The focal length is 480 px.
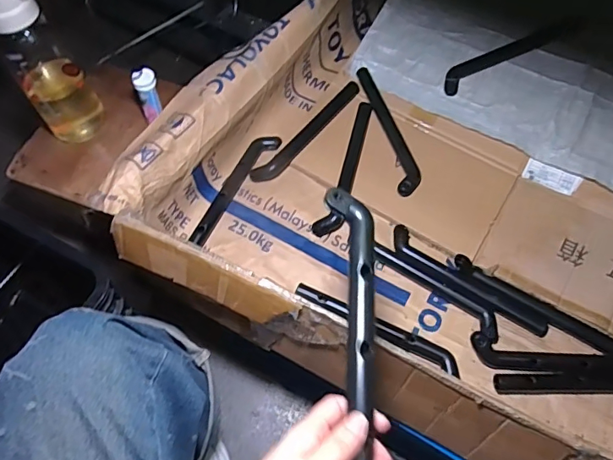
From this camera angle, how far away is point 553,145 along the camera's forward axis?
74.7cm

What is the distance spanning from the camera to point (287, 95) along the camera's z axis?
83.4cm

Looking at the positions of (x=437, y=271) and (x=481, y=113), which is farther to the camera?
(x=481, y=113)

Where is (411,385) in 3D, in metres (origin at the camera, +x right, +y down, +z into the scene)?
(0.119, 0.177, 0.545)

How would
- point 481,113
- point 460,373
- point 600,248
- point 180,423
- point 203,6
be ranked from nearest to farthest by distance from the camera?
point 180,423 → point 460,373 → point 600,248 → point 481,113 → point 203,6

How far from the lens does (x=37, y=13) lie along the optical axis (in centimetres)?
61.9

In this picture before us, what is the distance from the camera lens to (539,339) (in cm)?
66.0

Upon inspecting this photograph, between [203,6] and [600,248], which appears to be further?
[203,6]

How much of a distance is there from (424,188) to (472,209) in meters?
0.080

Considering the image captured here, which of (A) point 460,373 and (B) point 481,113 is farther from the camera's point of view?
(B) point 481,113

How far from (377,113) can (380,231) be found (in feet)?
0.683

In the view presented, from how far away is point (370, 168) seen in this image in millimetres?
763

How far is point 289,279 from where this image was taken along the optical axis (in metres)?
0.697

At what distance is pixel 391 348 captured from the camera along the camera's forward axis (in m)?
0.518

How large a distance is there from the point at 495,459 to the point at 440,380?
0.460 ft

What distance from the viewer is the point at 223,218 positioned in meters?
0.731

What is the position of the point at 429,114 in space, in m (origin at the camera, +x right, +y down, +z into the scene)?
(0.206, -0.193, 0.799)

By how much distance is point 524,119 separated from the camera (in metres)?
0.763

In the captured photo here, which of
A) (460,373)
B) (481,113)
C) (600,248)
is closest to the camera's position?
(460,373)

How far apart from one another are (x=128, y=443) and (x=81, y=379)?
72 millimetres

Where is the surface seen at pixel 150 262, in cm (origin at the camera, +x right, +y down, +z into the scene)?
(-19.5, 4.0, 59.5)

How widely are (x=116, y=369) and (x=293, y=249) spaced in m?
0.340

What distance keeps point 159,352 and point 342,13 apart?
0.664 m
